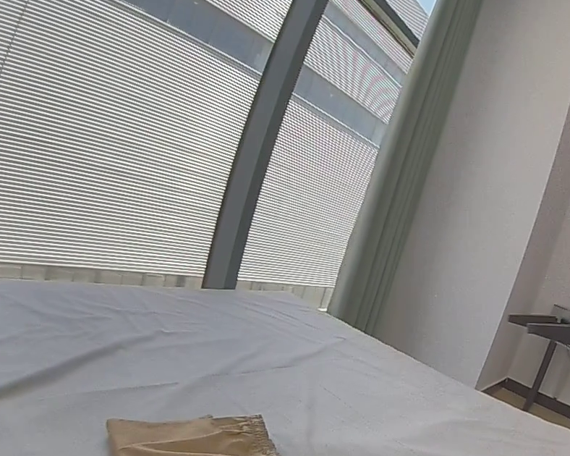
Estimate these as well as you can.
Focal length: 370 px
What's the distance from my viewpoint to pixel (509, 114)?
~202.7 cm.
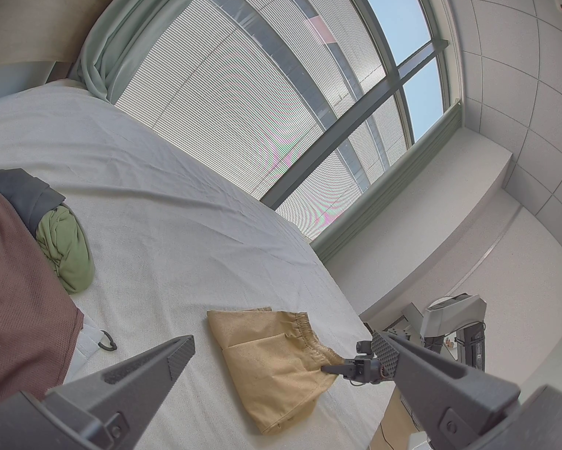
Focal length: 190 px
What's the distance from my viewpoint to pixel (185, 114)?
~98.4 cm.
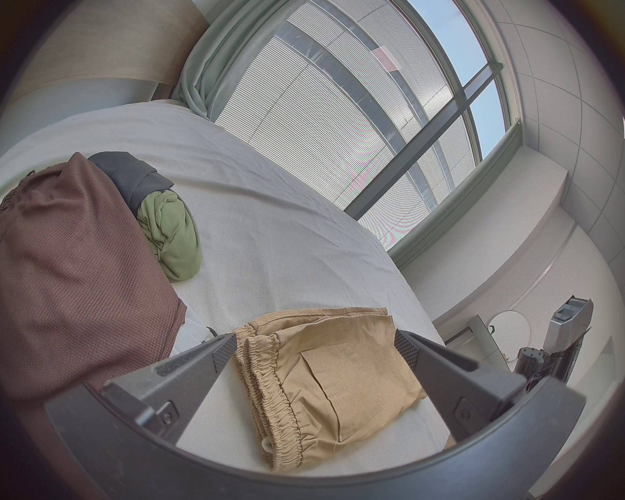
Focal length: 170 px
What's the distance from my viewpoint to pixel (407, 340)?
~7.8 cm.
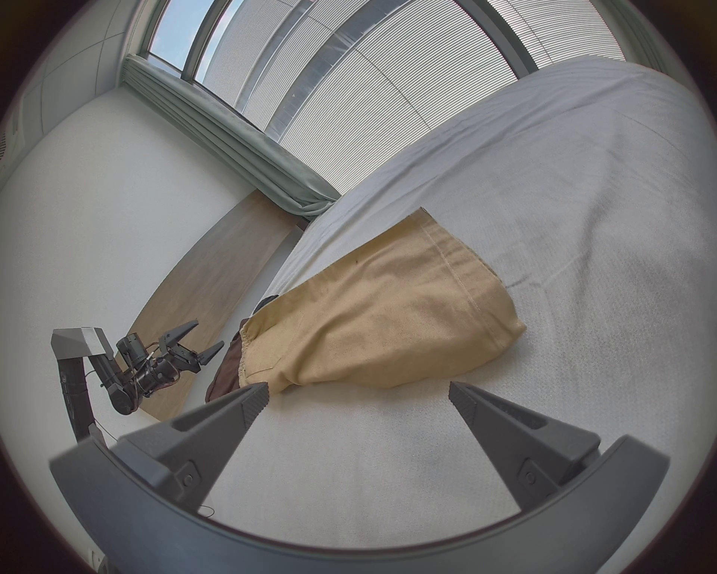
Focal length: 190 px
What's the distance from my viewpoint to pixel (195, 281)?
~81.1 cm.
